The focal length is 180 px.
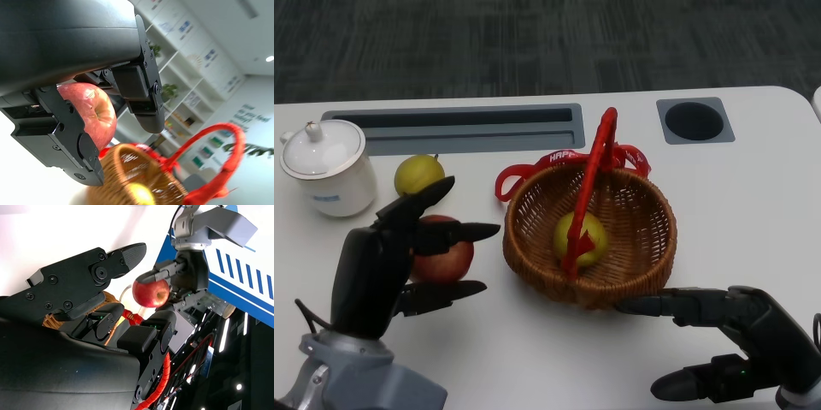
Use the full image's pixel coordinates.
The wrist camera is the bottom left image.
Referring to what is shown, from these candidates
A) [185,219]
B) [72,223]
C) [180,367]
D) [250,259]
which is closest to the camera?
[72,223]

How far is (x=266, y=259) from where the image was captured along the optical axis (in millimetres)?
1005

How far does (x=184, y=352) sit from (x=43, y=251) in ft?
19.838

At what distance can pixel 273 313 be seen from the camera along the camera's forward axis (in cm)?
112.1

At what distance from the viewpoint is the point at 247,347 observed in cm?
380.1

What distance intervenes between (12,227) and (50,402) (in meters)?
0.191

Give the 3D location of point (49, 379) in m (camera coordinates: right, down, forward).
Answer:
(-0.030, 0.025, 0.061)

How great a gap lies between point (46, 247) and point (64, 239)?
0.031 meters

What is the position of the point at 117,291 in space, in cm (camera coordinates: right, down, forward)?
(-5.8, -4.6, 53.5)

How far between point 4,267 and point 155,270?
0.229 m

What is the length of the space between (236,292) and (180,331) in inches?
29.15

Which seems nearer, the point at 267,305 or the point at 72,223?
the point at 72,223

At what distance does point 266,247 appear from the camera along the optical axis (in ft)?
3.187

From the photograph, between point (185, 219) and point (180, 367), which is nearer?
point (185, 219)

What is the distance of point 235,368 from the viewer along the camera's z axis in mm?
3790

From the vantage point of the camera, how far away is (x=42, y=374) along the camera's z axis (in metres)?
0.060

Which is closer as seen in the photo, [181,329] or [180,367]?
[181,329]

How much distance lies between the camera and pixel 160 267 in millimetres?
335

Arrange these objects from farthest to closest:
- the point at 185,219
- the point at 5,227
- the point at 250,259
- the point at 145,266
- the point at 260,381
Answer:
the point at 260,381 → the point at 250,259 → the point at 145,266 → the point at 185,219 → the point at 5,227

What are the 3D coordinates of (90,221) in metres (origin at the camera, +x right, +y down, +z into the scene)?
(-0.071, -0.131, 0.276)

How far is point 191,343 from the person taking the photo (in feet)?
19.168

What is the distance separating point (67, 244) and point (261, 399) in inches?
142.51

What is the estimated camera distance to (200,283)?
1.161 ft
